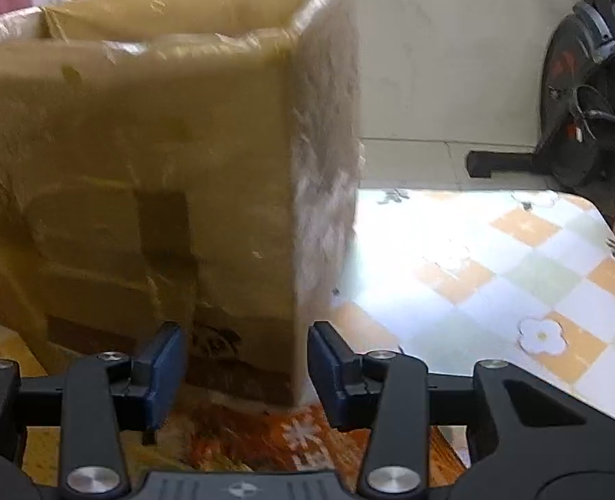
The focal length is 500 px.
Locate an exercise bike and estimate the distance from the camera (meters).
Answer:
[583, 94], 0.798 meters

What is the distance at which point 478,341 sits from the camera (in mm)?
329

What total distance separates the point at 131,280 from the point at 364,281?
0.618ft

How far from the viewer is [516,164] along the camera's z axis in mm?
1417

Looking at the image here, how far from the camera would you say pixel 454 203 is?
0.467 m

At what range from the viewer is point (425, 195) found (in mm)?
482

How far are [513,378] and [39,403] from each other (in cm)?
8.6

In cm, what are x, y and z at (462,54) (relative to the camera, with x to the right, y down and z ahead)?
(48.8, -58.1, 143.1)

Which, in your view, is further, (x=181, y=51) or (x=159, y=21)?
(x=159, y=21)

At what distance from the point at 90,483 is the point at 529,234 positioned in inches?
16.96

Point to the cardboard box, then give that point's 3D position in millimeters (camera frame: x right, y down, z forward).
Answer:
(124,177), at (-79, -31, 211)

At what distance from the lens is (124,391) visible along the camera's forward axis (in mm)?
92

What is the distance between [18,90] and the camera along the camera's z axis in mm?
192

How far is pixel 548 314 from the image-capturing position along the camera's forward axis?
343 mm

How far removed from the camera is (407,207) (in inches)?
18.29

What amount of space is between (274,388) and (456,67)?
4.668 feet

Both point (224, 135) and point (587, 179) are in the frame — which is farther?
point (587, 179)

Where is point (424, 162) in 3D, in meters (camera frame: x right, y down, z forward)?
(0.363, -0.260, 1.521)

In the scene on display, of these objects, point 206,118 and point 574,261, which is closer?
point 206,118
